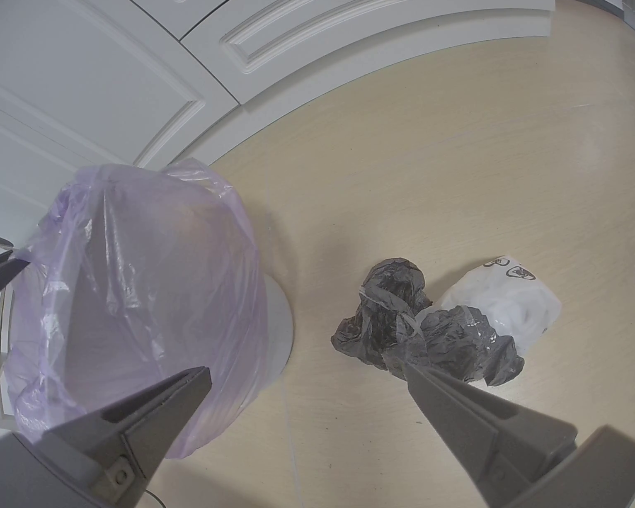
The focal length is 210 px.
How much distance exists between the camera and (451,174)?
0.242 meters

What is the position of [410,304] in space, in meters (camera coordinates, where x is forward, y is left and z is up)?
(0.178, -0.082, -0.044)

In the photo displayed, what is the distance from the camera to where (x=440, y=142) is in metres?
0.262

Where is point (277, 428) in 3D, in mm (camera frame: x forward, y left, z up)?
(227, 50, -227)

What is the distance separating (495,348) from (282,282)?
254 millimetres

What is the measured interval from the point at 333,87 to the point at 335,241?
1.186ft

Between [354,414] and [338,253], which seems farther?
[338,253]

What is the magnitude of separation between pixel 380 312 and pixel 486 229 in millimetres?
157

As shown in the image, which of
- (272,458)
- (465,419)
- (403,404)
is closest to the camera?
(465,419)

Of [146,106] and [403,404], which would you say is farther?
[146,106]

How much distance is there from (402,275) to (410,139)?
0.710 ft

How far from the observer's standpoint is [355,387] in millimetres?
212

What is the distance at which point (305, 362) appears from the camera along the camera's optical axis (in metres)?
0.246

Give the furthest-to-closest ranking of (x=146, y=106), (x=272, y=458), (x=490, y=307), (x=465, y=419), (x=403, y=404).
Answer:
1. (x=146, y=106)
2. (x=272, y=458)
3. (x=403, y=404)
4. (x=490, y=307)
5. (x=465, y=419)

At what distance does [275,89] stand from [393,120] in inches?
10.07

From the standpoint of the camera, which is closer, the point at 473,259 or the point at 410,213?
the point at 473,259

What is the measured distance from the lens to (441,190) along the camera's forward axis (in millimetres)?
242

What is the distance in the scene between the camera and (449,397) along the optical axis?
5.8cm

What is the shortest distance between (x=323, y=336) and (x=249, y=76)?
1.569 ft

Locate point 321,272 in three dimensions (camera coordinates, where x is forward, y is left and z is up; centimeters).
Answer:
(27.9, -0.5, -2.4)

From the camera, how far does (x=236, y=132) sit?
1.499 ft

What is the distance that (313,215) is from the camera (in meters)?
0.315

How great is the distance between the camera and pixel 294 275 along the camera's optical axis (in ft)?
0.968
